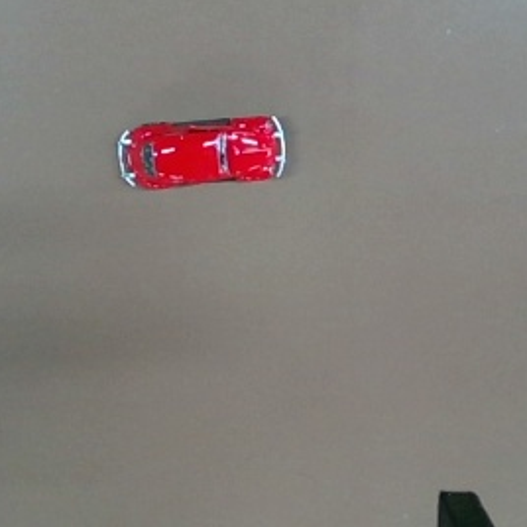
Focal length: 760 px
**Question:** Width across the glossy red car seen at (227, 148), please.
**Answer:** Approx. 4.2 cm

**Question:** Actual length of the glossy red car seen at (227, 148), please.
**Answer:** Approx. 11.7 cm

